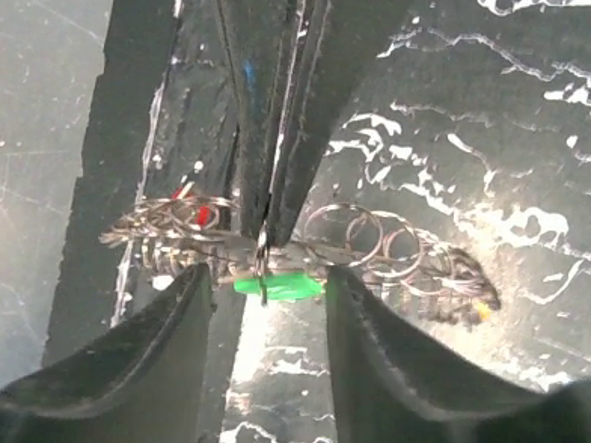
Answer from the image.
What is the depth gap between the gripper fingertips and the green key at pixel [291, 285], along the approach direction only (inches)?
Approximately 0.3 in.

